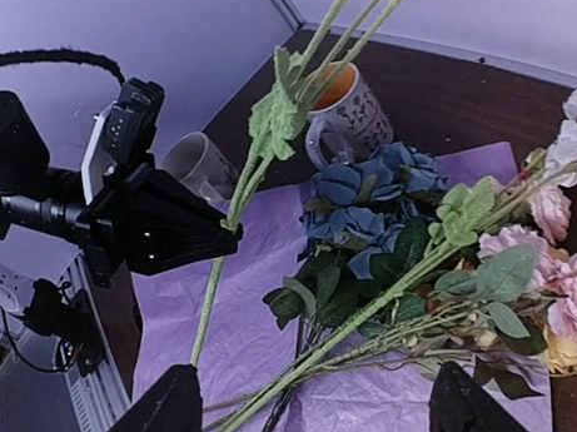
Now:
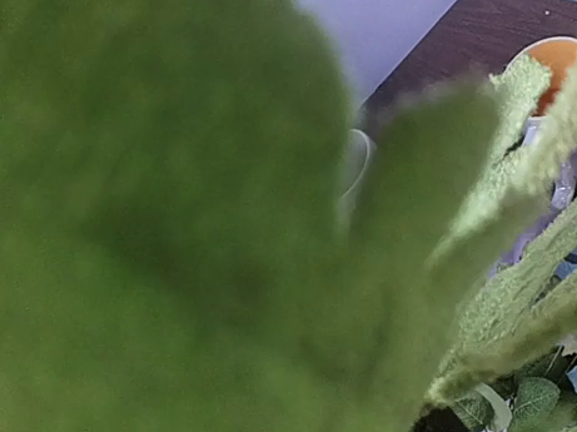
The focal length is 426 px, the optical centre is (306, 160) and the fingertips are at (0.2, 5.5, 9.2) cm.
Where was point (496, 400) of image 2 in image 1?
[303, 290]
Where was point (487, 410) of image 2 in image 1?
[298, 299]
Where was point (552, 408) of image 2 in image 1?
[339, 287]
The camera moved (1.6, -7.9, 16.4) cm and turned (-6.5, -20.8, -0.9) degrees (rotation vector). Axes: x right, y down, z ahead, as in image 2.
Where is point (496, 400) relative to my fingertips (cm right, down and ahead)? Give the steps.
Match in image 1: (303, 290)
Lens distortion: too large to triangulate
Estimated depth: about 24.1 cm
Right of the camera: about 13.1 cm
Down from the camera: about 16.6 cm
Offset = (right, down, depth) - fingertips = (13.1, 16.6, 24.1) - (0.2, 5.5, 9.2) = (12.9, 11.1, 14.9) cm
Would closing now pinch that exact spot? no
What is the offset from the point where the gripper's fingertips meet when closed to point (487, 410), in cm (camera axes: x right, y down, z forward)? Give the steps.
Match in image 1: (298, 299)
Lens distortion: too large to triangulate
Estimated depth: about 24.1 cm
Right of the camera: about 12.5 cm
Down from the camera: about 17.3 cm
Offset = (right, down, depth) - fingertips = (12.5, 17.3, 24.1) - (0.2, 5.5, 9.2) = (12.3, 11.8, 14.9) cm
Would closing now pinch that exact spot? no
